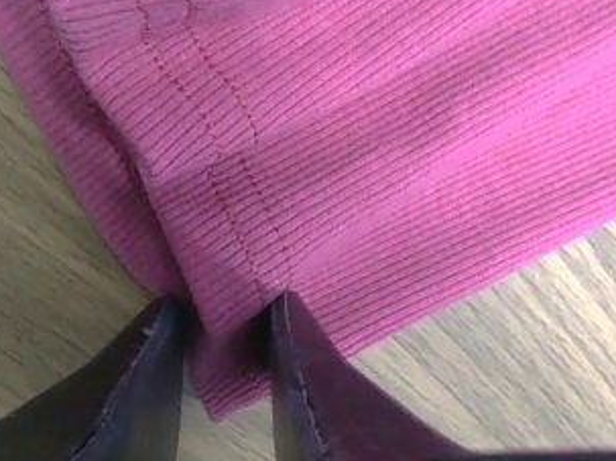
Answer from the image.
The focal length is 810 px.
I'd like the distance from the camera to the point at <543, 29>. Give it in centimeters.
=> 14.6
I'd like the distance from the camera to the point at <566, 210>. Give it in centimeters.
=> 16.1
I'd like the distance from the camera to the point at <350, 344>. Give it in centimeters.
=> 15.5
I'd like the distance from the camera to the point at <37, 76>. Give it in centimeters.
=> 12.4
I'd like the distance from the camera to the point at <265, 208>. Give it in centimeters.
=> 13.6
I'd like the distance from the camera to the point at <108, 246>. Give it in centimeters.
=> 14.2
